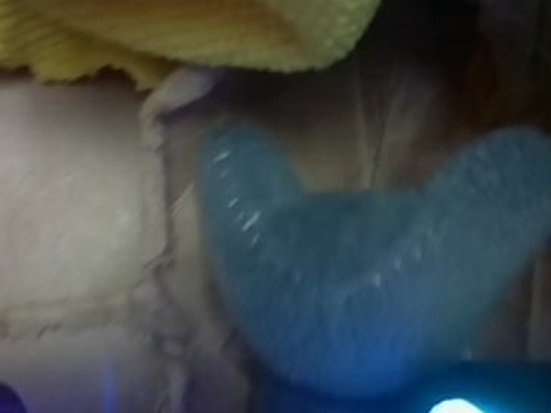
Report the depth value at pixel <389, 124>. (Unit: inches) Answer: 4.5 in, roughly.
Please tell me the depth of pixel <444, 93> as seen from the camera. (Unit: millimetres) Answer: 113 mm, roughly.
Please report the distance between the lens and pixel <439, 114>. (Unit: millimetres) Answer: The depth is 113 mm.
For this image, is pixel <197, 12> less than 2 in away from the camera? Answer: No.
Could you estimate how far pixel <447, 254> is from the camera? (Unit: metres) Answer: It's about 0.079 m away.
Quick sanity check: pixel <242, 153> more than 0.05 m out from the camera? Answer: Yes.
